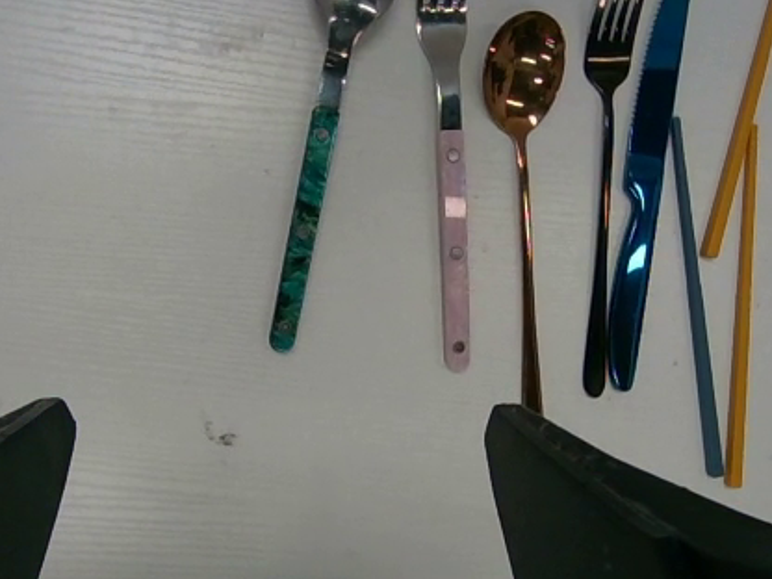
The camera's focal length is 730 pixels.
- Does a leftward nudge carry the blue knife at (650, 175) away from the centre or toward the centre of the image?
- Toward the centre.
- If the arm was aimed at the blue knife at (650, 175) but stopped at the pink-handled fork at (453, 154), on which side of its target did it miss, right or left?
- Left.
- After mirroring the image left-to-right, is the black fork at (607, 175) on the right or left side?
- Left.
